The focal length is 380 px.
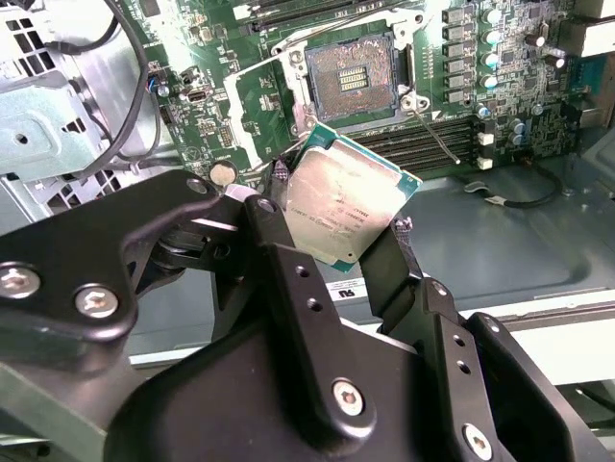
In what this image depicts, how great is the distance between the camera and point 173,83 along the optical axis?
27.0cm

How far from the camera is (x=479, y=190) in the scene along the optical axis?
0.290m

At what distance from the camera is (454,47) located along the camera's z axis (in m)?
0.248

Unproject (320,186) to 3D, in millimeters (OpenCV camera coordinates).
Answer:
(5, -16, 143)

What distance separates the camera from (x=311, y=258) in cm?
9.7

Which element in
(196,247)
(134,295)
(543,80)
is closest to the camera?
(134,295)

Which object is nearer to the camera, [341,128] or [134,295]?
[134,295]

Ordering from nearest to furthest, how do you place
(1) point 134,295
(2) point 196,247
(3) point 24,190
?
(1) point 134,295 < (2) point 196,247 < (3) point 24,190

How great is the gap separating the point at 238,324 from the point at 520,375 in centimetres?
7.4

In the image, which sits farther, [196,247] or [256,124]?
[256,124]

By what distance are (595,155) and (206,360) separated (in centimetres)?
27.4

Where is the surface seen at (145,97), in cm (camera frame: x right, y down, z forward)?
(-12.3, -10.0, 29.0)

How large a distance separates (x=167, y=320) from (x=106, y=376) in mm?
192

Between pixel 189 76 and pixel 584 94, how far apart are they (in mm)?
277

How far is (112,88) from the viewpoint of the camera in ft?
0.940

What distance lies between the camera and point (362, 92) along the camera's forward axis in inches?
10.58

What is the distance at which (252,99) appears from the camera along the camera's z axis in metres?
0.276

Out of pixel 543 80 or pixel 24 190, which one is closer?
pixel 24 190

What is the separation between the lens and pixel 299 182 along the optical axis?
142mm

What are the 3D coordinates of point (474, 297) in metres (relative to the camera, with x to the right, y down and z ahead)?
(0.092, 0.038, 0.207)

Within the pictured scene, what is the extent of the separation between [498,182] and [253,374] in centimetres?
27.9

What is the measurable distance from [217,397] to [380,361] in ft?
0.130

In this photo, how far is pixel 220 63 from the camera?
26.2cm
